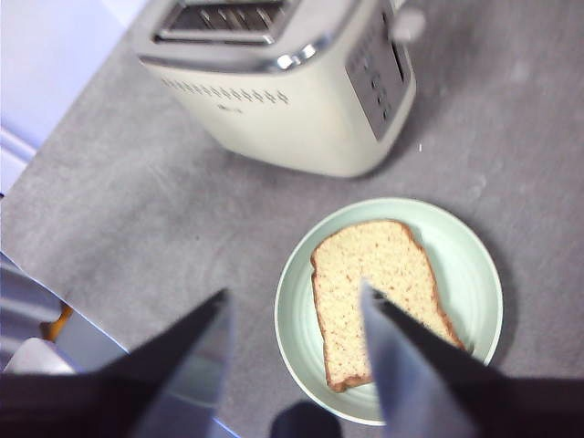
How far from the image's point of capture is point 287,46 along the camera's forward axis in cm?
32.2

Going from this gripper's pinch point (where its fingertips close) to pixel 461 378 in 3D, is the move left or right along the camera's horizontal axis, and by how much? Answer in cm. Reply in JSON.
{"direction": "right", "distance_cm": 3.0}

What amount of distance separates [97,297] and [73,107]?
47.3cm

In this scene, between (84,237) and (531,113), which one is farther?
(84,237)

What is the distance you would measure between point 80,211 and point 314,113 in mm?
464

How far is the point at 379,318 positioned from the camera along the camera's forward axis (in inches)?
4.30

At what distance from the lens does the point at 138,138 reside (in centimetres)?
68.1

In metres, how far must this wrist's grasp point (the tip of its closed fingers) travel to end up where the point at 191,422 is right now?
0.044

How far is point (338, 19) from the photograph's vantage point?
1.033 feet

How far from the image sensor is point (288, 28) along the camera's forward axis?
33.0 cm

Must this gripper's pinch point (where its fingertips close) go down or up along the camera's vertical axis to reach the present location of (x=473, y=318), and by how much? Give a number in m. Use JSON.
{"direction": "down", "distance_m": 0.054}

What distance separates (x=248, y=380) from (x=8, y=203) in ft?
2.028

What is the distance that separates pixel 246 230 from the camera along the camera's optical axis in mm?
492

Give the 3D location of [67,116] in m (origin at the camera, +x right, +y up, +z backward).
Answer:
(-0.460, 0.201, -0.820)

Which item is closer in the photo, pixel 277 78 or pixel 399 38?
pixel 277 78

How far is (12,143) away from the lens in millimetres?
1311

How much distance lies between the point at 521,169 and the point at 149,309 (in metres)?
0.435

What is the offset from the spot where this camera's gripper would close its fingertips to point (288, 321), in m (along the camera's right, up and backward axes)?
(-0.011, -0.072, -0.276)

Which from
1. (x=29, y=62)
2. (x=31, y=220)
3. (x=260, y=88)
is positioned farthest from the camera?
(x=29, y=62)

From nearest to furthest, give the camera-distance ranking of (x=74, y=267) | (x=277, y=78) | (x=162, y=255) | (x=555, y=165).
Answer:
(x=277, y=78) < (x=555, y=165) < (x=162, y=255) < (x=74, y=267)

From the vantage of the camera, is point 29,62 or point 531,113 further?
point 29,62

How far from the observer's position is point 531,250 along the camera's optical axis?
0.356m

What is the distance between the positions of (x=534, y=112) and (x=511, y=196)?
3.87 inches

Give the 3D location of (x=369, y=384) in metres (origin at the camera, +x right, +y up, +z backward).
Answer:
(0.059, -0.141, -0.348)

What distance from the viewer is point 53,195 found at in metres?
0.698

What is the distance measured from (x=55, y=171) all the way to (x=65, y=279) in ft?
0.822

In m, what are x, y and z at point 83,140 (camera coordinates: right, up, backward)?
(-0.390, 0.139, -0.747)
